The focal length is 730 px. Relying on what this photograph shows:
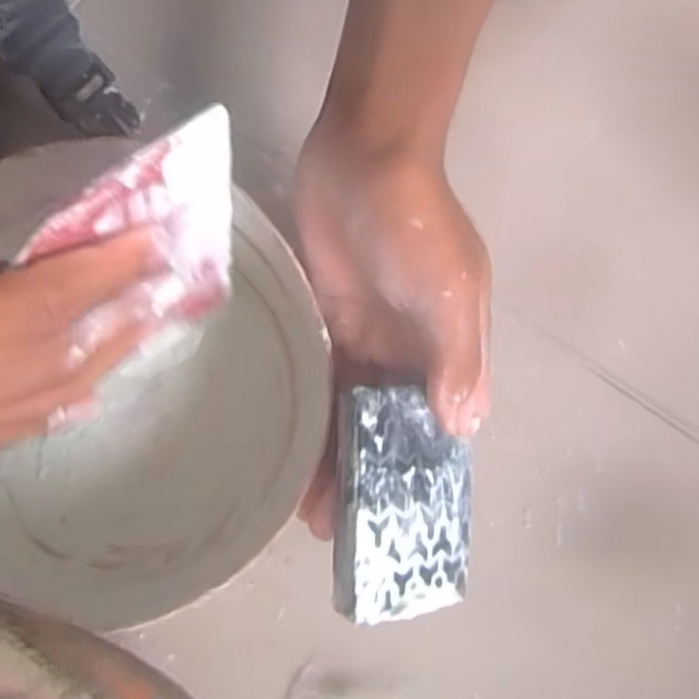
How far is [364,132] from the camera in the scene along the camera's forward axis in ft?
0.861

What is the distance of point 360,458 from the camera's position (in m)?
0.265

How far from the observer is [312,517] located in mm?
283

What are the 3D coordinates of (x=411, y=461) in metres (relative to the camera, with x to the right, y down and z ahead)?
(0.024, 0.043, 0.279)

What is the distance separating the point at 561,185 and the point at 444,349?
17.4 centimetres

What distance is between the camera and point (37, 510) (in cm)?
33.7

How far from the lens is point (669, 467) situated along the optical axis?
0.367 m

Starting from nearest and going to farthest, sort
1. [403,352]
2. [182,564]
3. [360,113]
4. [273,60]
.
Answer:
[360,113] < [403,352] < [182,564] < [273,60]

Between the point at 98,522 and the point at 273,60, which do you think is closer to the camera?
the point at 98,522

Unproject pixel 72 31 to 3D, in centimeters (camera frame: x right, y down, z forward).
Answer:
(-12.7, -14.6, 33.4)

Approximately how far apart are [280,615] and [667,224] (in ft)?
0.948

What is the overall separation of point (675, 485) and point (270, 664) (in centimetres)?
21.7

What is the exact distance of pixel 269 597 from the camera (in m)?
0.344

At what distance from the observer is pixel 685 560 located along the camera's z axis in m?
0.358

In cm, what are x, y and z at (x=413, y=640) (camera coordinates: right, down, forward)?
(3.0, 13.7, 34.2)

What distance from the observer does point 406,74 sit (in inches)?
10.62

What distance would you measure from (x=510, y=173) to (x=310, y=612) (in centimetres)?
25.0

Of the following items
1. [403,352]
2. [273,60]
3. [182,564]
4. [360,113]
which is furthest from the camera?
[273,60]

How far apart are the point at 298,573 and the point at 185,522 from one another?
2.32 inches

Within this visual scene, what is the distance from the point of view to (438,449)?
28.9 centimetres

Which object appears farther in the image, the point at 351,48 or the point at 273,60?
the point at 273,60

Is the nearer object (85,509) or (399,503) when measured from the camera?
(399,503)

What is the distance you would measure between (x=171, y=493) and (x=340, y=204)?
0.164 metres
